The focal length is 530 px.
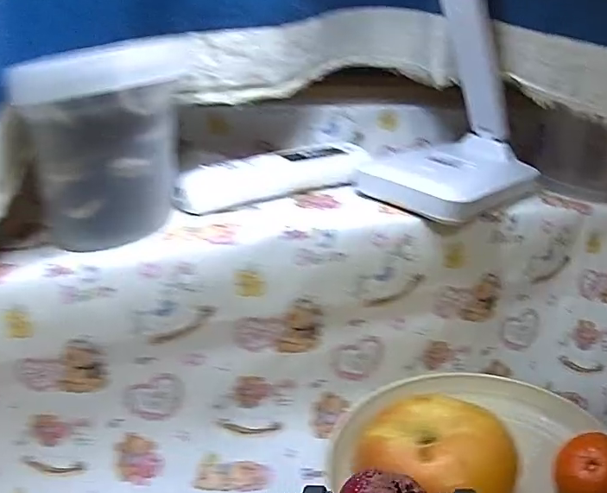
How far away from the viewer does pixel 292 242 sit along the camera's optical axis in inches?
11.75

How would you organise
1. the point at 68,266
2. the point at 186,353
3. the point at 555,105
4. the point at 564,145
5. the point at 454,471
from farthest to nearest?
1. the point at 564,145
2. the point at 555,105
3. the point at 186,353
4. the point at 68,266
5. the point at 454,471

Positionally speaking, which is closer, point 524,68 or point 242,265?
point 242,265

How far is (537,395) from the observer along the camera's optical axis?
1.116 ft

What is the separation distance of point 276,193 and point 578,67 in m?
0.21

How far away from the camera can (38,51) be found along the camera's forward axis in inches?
10.81

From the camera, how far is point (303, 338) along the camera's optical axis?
1.054ft

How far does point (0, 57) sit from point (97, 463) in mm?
245

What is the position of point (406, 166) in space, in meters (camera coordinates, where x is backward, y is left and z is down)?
(-0.343, -0.066, -0.054)

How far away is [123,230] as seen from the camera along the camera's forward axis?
0.28 meters

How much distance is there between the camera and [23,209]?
0.951ft

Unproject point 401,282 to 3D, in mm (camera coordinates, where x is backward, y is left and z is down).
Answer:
(-328, -61, 22)

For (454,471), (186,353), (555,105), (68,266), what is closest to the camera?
(454,471)

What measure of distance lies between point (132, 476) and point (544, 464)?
268mm

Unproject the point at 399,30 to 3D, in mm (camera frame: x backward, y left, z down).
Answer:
(-378, -66, -168)

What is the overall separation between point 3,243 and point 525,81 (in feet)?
1.13

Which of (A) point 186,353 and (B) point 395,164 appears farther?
(B) point 395,164

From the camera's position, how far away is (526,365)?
378mm

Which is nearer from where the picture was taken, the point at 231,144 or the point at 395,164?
the point at 395,164

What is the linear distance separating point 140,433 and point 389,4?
0.34m

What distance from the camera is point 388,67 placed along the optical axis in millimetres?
398

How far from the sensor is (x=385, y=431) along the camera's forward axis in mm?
241

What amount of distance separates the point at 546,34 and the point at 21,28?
31.0 centimetres
